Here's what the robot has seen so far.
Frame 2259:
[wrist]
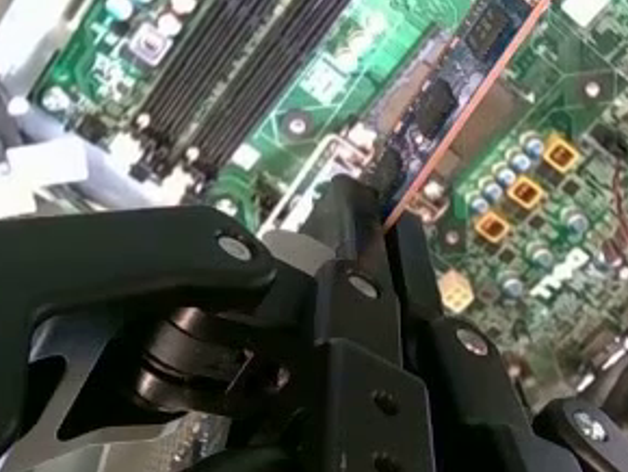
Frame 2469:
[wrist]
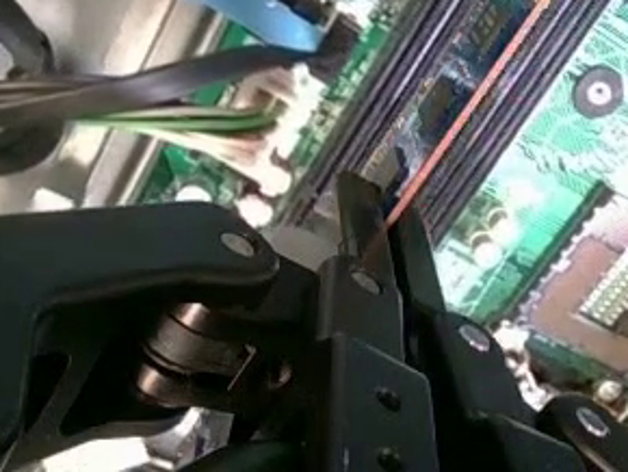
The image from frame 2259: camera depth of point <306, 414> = 9.0 centimetres
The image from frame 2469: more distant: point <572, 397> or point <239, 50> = point <239, 50>
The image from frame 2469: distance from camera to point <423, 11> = 18.5 centimetres
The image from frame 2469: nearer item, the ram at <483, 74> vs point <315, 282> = point <315, 282>
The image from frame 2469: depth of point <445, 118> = 17.9 centimetres
